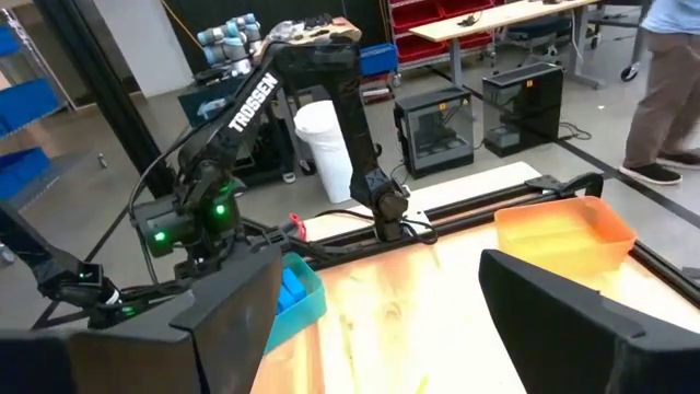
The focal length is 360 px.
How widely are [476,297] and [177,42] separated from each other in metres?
5.073

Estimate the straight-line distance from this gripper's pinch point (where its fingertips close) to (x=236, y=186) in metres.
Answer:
0.444

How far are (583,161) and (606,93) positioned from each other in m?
1.200

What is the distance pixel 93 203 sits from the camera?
3.313 metres

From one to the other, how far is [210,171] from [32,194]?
12.785 ft

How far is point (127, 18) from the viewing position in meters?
4.492

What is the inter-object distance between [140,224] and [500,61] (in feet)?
14.394

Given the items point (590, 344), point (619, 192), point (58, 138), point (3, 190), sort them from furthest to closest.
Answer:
point (58, 138) → point (3, 190) → point (619, 192) → point (590, 344)

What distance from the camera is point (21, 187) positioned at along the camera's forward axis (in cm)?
325.9

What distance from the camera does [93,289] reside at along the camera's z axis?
66.3cm

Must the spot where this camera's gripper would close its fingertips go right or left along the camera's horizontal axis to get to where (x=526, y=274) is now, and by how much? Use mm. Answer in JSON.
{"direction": "right", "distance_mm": 31}

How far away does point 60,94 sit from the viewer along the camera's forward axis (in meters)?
4.362

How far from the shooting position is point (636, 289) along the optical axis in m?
0.534

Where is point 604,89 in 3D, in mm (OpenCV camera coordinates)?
(2212, -956, 3062)

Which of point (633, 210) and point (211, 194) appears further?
point (633, 210)

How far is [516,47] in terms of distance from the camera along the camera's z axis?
4173 mm

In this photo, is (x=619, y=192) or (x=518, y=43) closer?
(x=619, y=192)

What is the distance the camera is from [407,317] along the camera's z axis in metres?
0.582

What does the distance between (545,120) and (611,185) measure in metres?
0.672

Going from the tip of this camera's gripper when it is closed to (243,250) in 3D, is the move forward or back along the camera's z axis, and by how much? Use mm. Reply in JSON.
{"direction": "forward", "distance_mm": 427}

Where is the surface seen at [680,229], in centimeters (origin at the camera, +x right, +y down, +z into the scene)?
(155.4, 14.4, 165.2)

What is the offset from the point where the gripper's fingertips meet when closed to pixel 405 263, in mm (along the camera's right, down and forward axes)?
(94, 106, 577)

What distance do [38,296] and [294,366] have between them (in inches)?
102.30

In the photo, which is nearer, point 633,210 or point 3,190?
point 633,210

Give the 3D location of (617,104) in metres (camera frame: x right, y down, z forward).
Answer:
(2.123, -0.751, 2.794)

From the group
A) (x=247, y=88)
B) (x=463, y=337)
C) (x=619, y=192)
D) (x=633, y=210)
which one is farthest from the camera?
(x=619, y=192)

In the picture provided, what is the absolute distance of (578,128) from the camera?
8.604 ft
